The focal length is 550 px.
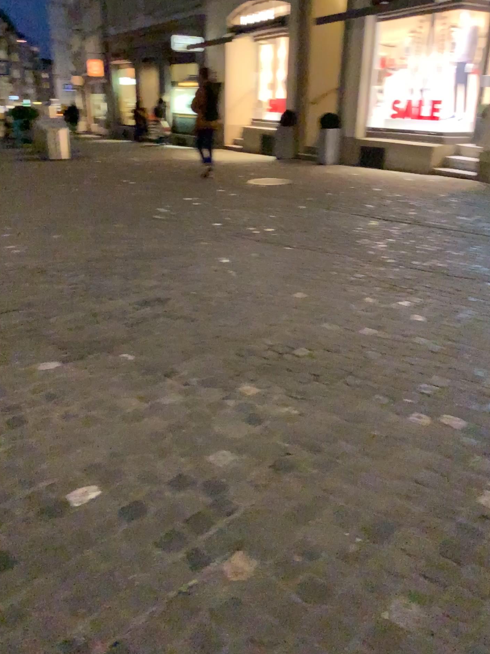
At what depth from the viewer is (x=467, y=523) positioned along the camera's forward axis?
68.5 inches

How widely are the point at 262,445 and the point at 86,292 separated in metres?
2.11

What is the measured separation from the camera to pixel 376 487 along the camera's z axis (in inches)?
74.5

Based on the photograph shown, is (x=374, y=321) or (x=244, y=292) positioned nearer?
(x=374, y=321)

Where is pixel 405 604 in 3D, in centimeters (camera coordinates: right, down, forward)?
(42, 73, 146)

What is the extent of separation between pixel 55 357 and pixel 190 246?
2.26 metres

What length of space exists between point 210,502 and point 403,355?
4.78 ft

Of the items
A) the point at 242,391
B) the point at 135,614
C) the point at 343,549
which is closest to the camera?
the point at 135,614

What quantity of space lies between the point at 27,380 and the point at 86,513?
1060mm

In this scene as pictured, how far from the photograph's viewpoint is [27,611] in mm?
1452

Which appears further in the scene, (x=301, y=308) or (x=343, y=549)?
(x=301, y=308)

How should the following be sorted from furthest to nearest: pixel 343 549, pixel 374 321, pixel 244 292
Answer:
pixel 244 292
pixel 374 321
pixel 343 549

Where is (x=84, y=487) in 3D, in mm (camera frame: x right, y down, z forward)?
(-556, 553, 1905)

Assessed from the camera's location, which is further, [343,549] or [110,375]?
[110,375]

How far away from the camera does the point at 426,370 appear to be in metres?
2.70

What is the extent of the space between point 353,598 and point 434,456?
76 centimetres

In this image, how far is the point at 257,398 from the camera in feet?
8.03

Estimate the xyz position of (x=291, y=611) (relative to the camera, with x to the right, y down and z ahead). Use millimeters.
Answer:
(121, 745, 1447)

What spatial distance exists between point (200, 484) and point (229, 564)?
369mm

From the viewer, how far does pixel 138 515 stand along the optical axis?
5.82ft

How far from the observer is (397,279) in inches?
159

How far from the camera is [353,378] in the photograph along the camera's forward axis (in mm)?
2627

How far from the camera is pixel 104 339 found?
305 cm
